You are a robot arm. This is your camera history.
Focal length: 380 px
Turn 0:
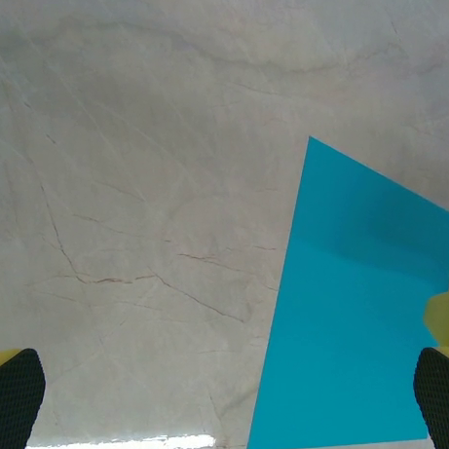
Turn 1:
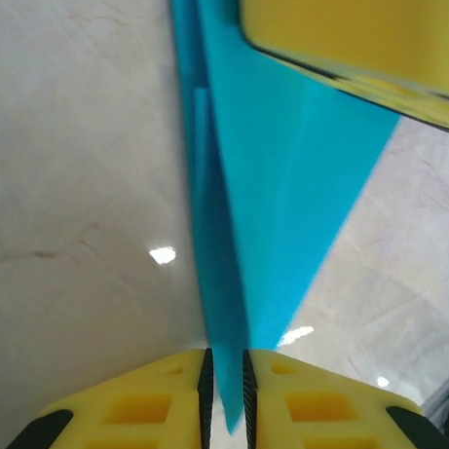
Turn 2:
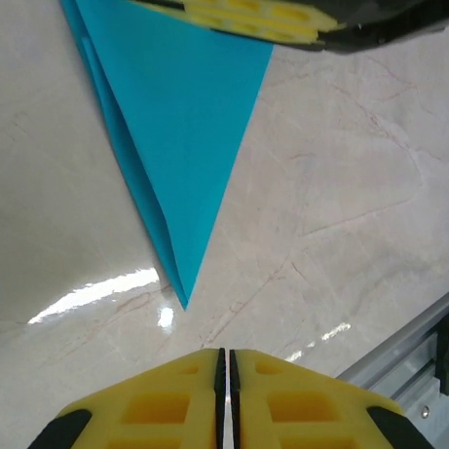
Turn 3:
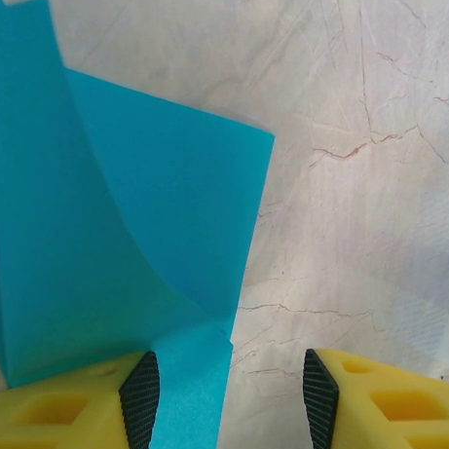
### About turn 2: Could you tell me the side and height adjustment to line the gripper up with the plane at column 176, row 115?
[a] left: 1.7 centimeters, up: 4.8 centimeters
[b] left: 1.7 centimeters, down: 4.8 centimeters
[a] left: 1.7 centimeters, up: 4.8 centimeters

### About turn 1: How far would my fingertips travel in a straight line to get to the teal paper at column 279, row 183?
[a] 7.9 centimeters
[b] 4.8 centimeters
[b] 4.8 centimeters

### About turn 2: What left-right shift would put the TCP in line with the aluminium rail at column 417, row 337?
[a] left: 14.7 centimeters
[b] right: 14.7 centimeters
[b] right: 14.7 centimeters

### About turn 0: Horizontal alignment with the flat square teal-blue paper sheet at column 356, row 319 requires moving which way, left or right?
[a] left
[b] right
[b] right

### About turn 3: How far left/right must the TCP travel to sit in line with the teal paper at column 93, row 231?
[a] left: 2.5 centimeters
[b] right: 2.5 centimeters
[a] left: 2.5 centimeters

